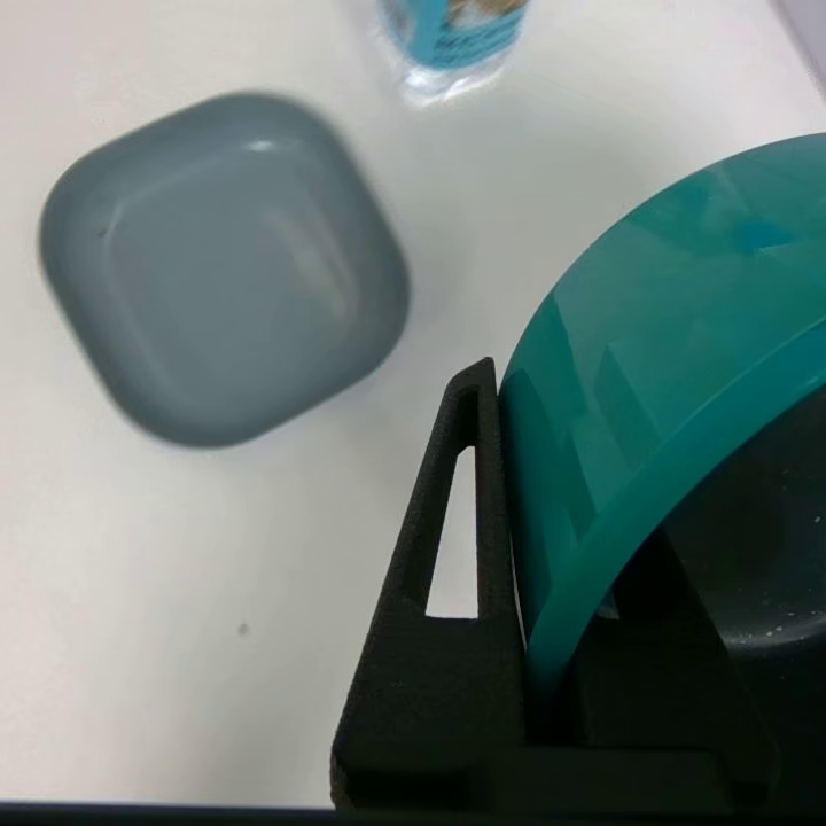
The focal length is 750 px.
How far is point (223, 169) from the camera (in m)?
0.33
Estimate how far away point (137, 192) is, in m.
0.33
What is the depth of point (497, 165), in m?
0.36
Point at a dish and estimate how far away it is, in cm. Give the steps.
Pixel: (223, 270)
Edge pixels: (79, 344), (370, 191)
Size in pixels = √((370 − 79)² + (344 − 191)²) = 329 px
Physical size ≈ 14.4 cm
Distance from the camera = focal length × physical size ÷ size in pixels = 750 × 14.4 ÷ 329 = 32.8 cm
